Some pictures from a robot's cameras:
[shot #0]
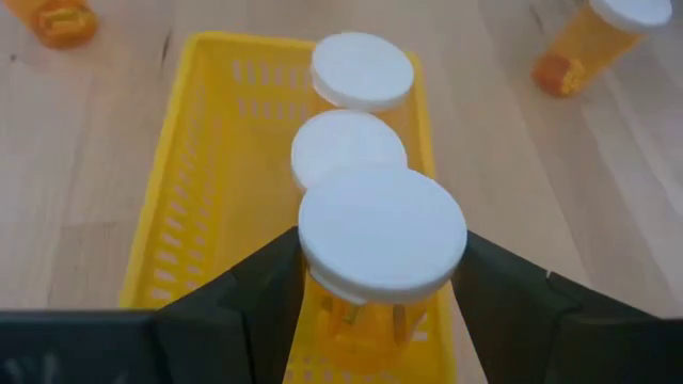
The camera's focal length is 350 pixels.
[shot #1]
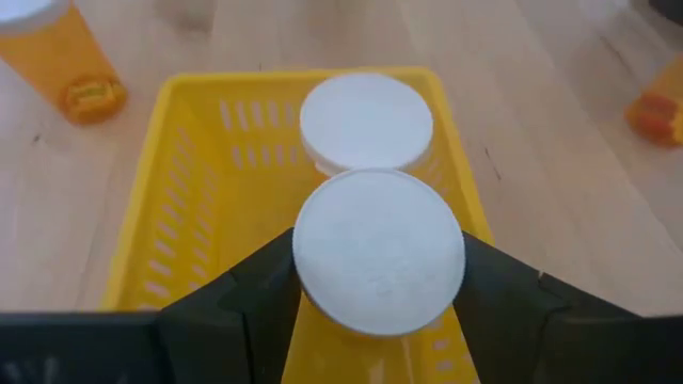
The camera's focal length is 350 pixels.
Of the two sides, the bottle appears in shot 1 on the left.
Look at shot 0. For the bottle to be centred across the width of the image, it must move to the left.
